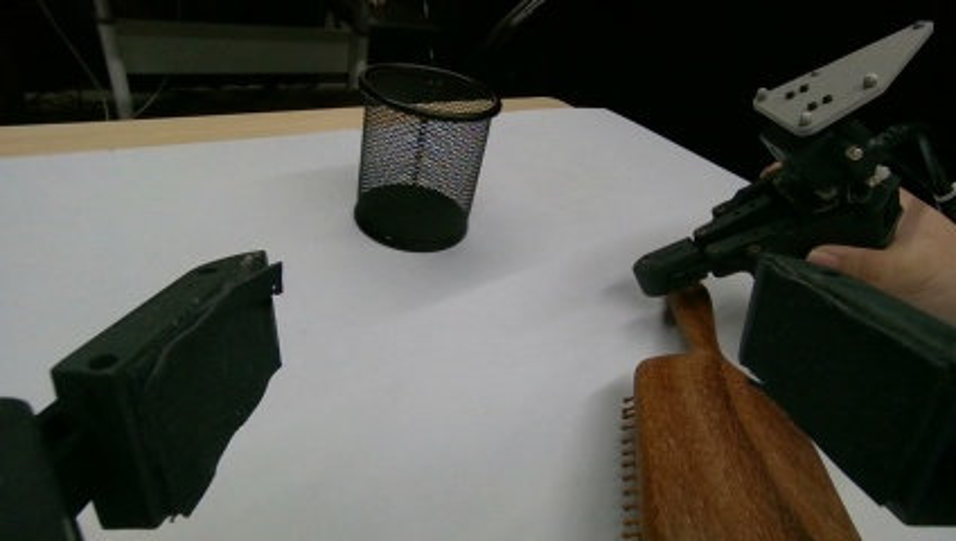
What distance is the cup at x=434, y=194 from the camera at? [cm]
It's about 30.9 centimetres away.
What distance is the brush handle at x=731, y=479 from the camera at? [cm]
It's about 18.2 centimetres away.
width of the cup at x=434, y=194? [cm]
Somewhere near 7.6 centimetres.
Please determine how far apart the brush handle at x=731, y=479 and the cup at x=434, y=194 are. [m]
Around 0.217 metres.
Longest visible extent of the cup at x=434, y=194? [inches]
Around 5.0 inches long.
